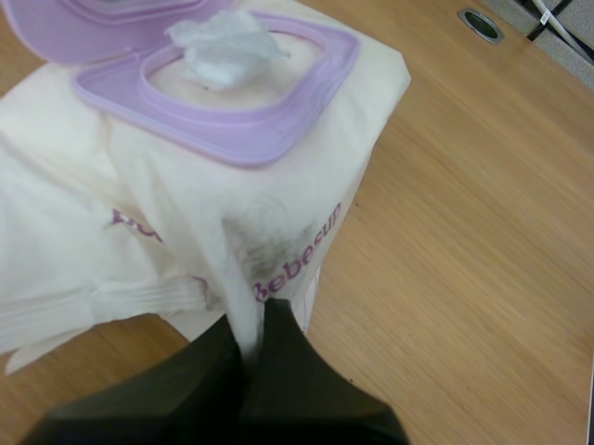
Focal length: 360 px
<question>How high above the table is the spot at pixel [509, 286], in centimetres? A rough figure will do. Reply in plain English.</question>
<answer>Its height is 0 centimeters.</answer>
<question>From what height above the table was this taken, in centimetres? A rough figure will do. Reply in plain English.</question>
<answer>It's 15 centimeters up.</answer>
